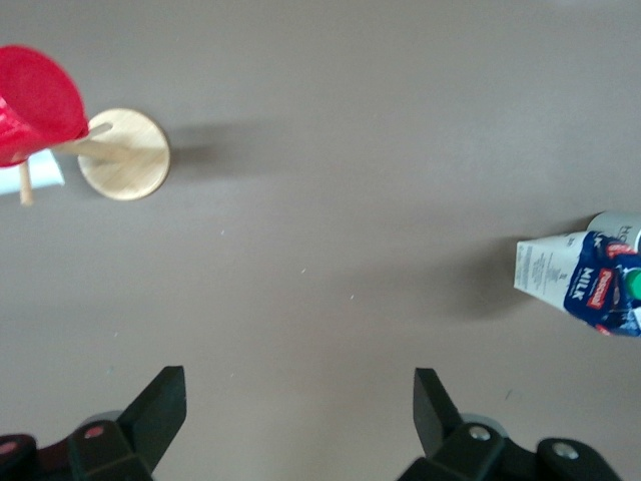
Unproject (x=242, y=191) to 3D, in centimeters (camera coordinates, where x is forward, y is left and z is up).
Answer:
(56.3, 11.7, 7.7)

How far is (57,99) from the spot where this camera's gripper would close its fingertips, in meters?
0.276

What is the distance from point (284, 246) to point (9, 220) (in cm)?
40.1

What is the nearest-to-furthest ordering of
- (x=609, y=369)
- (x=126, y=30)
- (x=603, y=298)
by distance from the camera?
(x=603, y=298), (x=126, y=30), (x=609, y=369)

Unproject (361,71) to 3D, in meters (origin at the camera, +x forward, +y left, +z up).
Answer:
(0.545, -0.053, 0.244)

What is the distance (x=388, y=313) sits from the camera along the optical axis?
23.39 inches

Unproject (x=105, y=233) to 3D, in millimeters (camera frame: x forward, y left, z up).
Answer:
(566, 320, 16)

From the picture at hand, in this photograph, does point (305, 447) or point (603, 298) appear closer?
point (603, 298)

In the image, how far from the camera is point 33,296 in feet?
1.886

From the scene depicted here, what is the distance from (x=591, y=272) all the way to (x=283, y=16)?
0.514 m

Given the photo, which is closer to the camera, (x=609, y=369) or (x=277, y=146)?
(x=277, y=146)

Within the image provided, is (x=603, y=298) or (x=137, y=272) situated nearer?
(x=603, y=298)

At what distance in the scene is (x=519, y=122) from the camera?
562mm

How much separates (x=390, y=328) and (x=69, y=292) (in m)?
0.486

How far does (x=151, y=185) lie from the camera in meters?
0.547

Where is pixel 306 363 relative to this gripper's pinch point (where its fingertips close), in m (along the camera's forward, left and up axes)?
(0.437, 0.016, -0.121)

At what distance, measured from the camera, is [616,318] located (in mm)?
415

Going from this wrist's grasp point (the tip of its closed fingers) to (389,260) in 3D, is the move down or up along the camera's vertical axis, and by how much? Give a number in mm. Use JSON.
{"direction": "up", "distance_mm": 39}

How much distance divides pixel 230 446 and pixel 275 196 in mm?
404

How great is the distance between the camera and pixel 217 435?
2.017 feet

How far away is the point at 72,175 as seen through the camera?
553mm

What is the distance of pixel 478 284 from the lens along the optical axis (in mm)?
592

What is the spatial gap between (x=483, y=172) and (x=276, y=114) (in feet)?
1.023

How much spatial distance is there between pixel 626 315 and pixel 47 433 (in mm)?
811

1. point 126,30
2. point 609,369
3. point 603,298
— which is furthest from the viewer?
point 609,369

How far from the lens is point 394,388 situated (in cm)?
61.2

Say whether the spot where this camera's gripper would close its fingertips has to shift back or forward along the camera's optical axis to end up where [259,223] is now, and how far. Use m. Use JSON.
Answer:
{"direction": "forward", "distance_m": 0.406}
